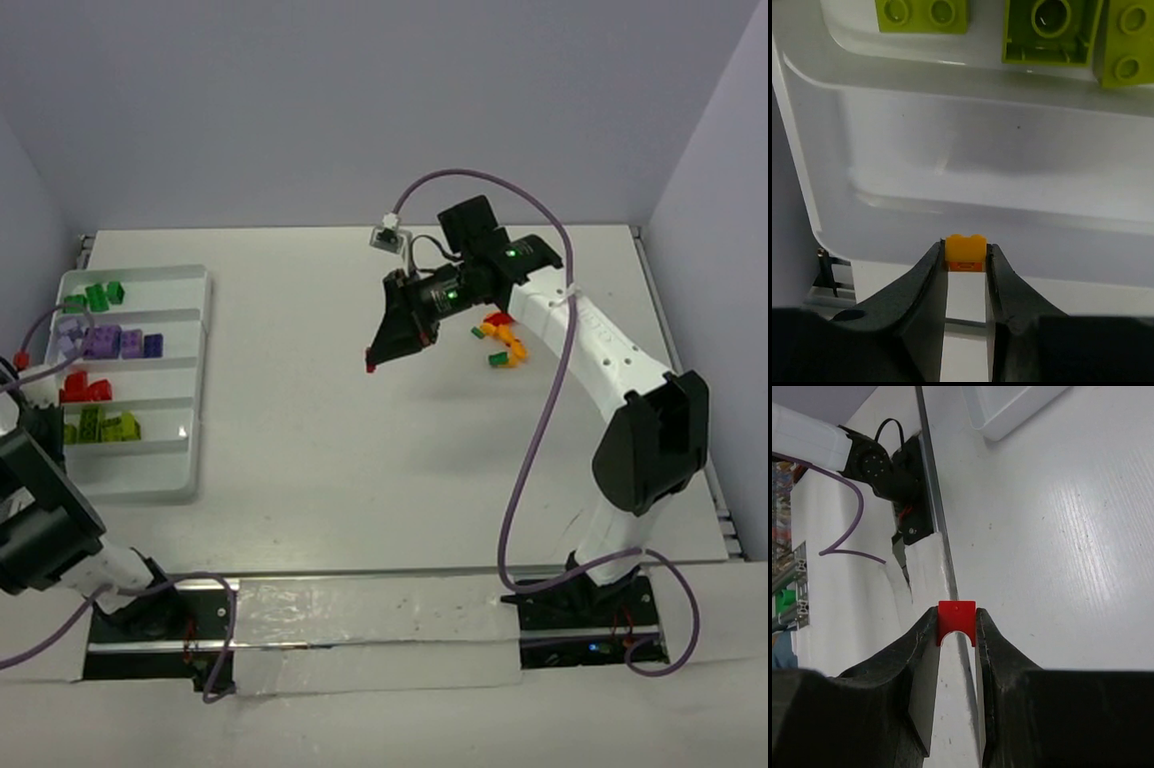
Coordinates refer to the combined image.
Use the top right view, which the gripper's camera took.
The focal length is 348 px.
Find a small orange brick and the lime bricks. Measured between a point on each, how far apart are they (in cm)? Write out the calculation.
Small orange brick: pixel (966, 250), depth ≈ 12.8 cm
Lime bricks: pixel (1142, 42), depth ≈ 12.0 cm
Gap in the image plane ≈ 9.6 cm
Depth gap = 12.8 − 12.0 = 0.8 cm
Total distance = √(gap in the image plane² + depth gap²) = √(9.6² + 0.8²) = 9.6 cm
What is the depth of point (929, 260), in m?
0.119
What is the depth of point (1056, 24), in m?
0.119
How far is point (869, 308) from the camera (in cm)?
7.8
